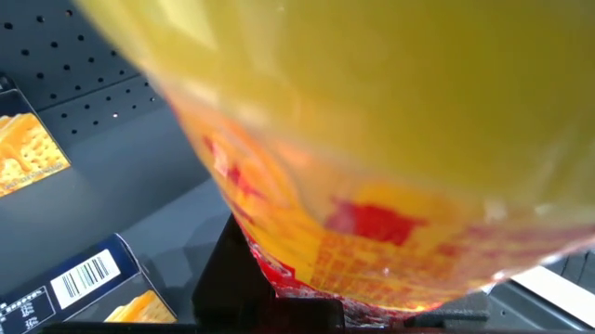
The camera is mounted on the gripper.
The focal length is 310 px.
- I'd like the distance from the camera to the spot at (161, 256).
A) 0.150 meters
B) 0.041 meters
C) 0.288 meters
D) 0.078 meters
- C
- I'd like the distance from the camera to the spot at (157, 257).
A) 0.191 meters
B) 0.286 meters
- B
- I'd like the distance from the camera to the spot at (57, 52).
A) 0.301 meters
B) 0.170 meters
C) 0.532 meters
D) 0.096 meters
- A
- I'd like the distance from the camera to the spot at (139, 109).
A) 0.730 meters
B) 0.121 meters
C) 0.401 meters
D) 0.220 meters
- C
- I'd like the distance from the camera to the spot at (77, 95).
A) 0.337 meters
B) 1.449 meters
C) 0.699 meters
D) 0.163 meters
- A
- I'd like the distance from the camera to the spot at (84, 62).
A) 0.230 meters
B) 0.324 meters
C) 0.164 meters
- B
